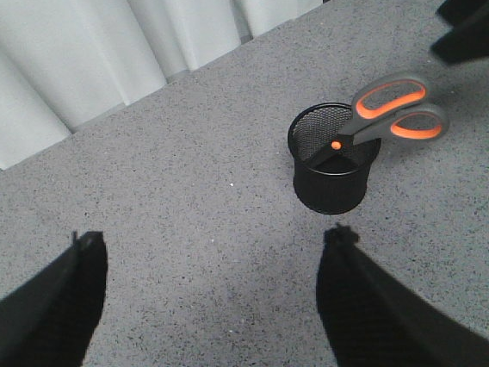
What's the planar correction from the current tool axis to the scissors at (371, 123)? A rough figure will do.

It's 6 in to the right and 2 in down.

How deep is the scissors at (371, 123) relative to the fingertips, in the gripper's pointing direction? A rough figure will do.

12 in forward.

